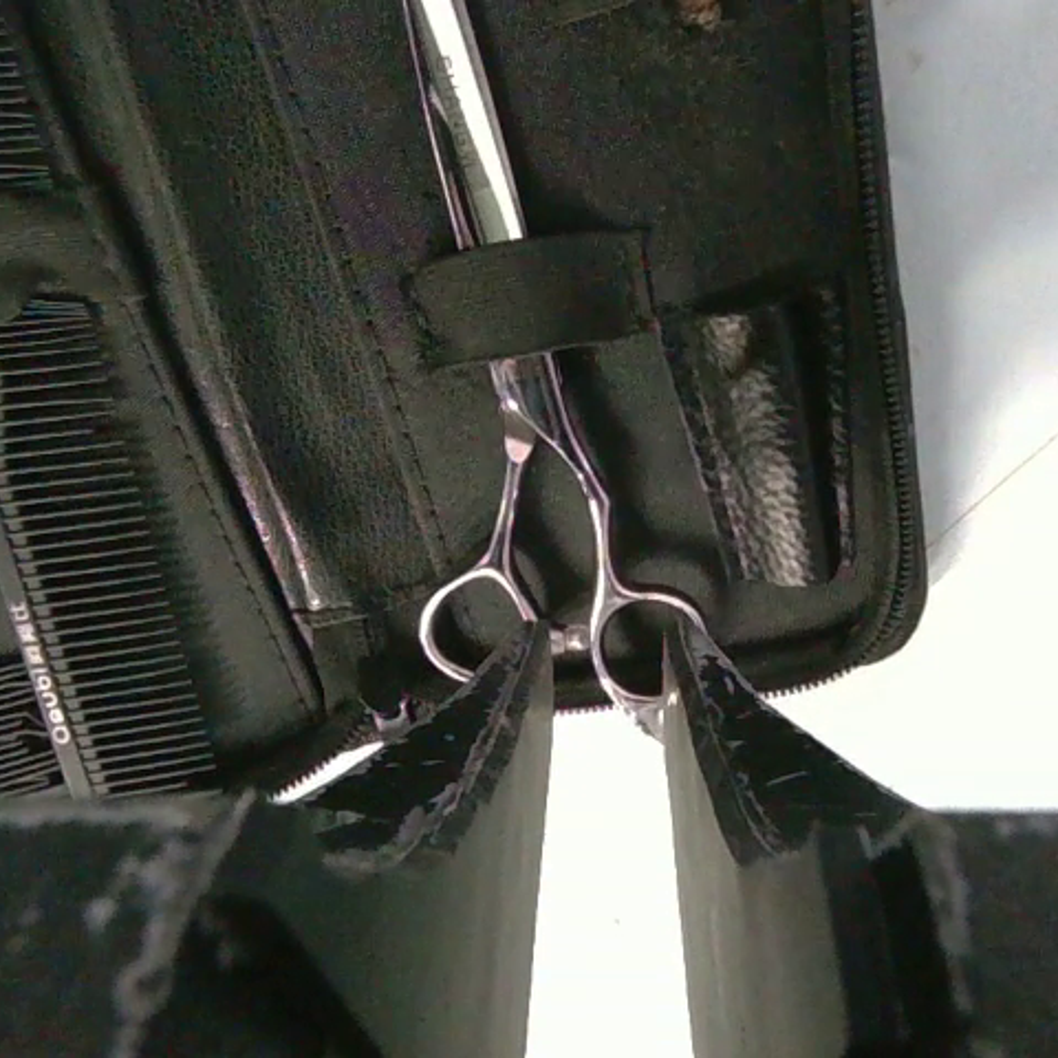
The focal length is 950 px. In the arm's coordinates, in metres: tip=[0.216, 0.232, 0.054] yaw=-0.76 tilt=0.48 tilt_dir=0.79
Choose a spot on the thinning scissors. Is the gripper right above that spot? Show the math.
Thinning scissors: at (450, 78)
Spot straight below the gripper: (607, 550)
Gap right in the picture ≈ -0.024 m
Gap up in the picture ≈ 0.082 m
Picture right, in the arm's axes = (cos(yaw), sin(yaw)) = (cos(-0.76), sin(-0.76)) = (0.725, -0.689)
Picture up, in the arm's axes = (-sin(yaw), cos(yaw)) = (0.689, 0.725)
Move = gap right × picture right + gap up × picture up = -0.024 × (0.725, -0.689) + 0.082 × (0.689, 0.725) = (0.039, 0.076) m
New position = tip + move = (0.216, 0.232) + (0.039, 0.076) = (0.255, 0.308) m
Distance to move = √(0.039² + 0.076²) = 0.085 m
Lined up (within 0.02 m)? 0.085 ≥ 0.02, so no
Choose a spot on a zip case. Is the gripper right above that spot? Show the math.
Zip case: at (93, 329)
Spot straight below the gripper: (607, 550)
Gap right in the picture ≈ -0.087 m
Gap up in the picture ≈ 0.043 m
Picture right, in the arm's axes = (cos(yaw), sin(yaw)) = (cos(-0.76), sin(-0.76)) = (0.725, -0.689)
Picture up, in the arm's axes = (-sin(yaw), cos(yaw)) = (0.689, 0.725)
Move = gap right × picture right + gap up × picture up = -0.087 × (0.725, -0.689) + 0.043 × (0.689, 0.725) = (-0.033, 0.091) m
New position = tip + move = (0.216, 0.232) + (-0.033, 0.091) = (0.183, 0.323) m
Distance to move = √((-0.033)² + 0.091²) = 0.097 m
Lined up (within 0.02 m)? 0.097 ≥ 0.02, so no
